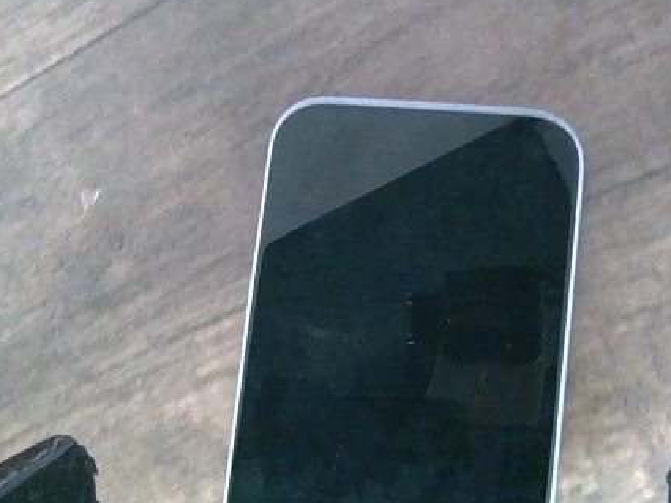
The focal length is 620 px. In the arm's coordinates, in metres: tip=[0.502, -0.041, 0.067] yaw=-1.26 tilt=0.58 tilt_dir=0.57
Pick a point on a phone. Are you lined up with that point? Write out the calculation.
Phone: at (397, 443)
Spot straight below the gripper: (413, 431)
Offset right in the image ~ -0.004 m
Offset up in the image ~ -0.003 m
Image right, in the arm's axes = (cos(yaw), sin(yaw)) = (cos(-1.26), sin(-1.26)) = (0.306, -0.952)
Image up, in the arm's axes = (-sin(yaw), cos(yaw)) = (0.952, 0.306)
Move = offset right * image right + offset up * image up = -0.004 * (0.306, -0.952) + (-0.003) * (0.952, 0.306) = (-0.004, 0.003) m
Goal = tip + move = (0.502, -0.041) + (-0.004, 0.003) = (0.498, -0.038) m
Distance to move = sqrt((-0.004)**2 + 0.003**2) = 0.005 m
Lined up (within 0.02 m)? 0.005 < 0.02, so yes
